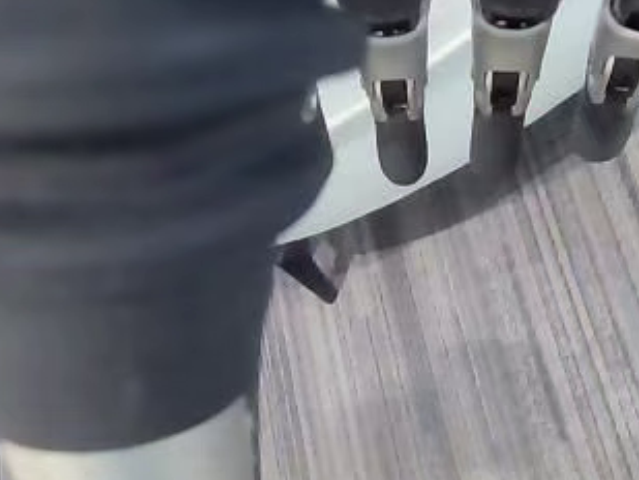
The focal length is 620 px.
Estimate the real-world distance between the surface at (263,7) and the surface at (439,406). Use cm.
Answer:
68 cm.
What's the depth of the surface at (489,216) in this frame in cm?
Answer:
73 cm.
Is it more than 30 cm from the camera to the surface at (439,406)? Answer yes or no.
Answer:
Yes.
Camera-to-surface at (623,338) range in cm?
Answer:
58 cm.
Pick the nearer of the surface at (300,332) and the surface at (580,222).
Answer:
The surface at (580,222).
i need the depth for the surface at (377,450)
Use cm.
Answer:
70 cm.
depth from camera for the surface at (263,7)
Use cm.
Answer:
5 cm.
